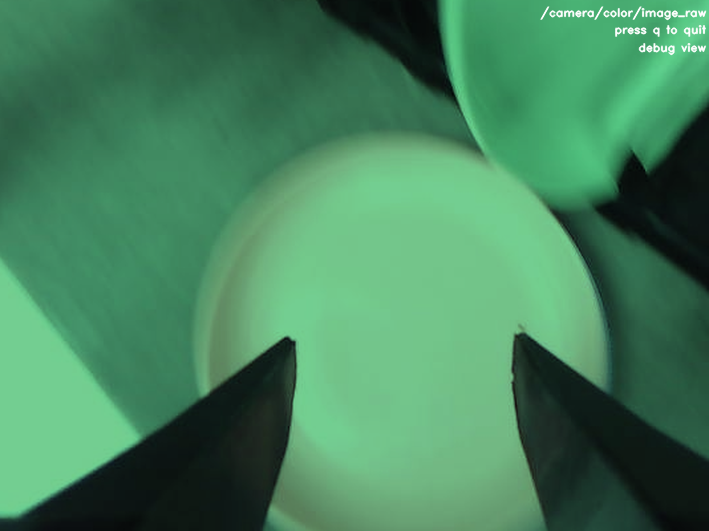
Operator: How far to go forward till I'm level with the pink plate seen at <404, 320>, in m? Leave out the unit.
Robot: 0.180
